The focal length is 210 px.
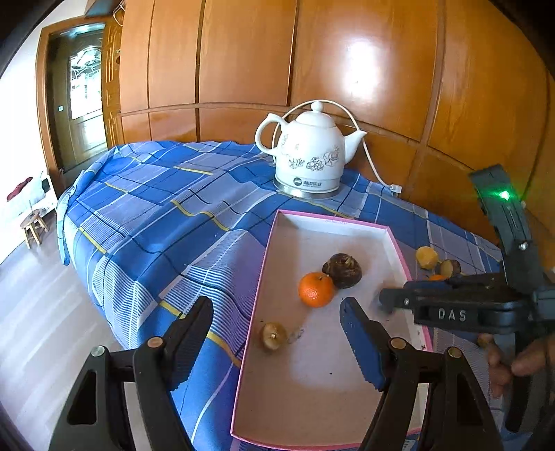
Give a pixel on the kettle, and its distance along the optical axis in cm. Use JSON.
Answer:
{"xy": [308, 153], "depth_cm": 37.8}

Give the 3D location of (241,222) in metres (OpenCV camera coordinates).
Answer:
(-0.054, -0.030, 0.332)

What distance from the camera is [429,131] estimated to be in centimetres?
38.2

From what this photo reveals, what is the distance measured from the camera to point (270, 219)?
35.4cm

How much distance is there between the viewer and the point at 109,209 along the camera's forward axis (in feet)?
1.195

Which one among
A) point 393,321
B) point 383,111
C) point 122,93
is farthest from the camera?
point 122,93

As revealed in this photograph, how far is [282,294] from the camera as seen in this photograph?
24.3cm

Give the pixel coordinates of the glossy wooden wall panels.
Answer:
(360, 66)

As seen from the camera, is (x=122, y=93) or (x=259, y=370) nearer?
(x=259, y=370)

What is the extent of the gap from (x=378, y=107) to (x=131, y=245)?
61.2cm

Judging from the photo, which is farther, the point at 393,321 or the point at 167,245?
the point at 167,245

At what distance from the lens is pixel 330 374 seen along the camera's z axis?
0.561 feet

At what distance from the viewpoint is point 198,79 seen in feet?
1.927

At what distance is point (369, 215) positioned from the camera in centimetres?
39.5

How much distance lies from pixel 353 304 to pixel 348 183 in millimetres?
479

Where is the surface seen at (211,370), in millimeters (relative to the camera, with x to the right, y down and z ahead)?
(-55, 111, 154)

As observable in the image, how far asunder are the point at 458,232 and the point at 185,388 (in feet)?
2.077

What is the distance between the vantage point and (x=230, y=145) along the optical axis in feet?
2.223

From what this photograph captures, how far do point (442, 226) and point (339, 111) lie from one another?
0.401 meters
